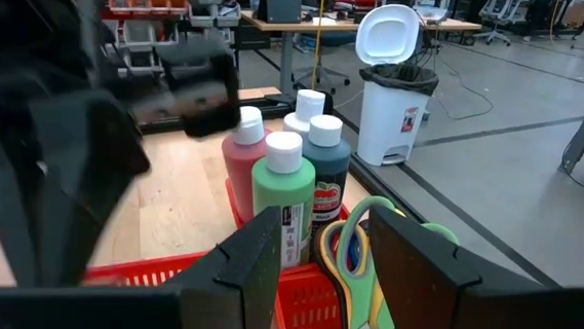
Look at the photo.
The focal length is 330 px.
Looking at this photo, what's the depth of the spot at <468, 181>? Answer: 2017 mm
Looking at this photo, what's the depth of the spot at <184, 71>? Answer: 162 mm
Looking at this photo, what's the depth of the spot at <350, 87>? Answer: 3321 mm
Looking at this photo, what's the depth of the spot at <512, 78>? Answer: 3906 mm
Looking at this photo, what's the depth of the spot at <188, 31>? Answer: 2000 mm
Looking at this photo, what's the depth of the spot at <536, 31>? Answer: 5396 mm
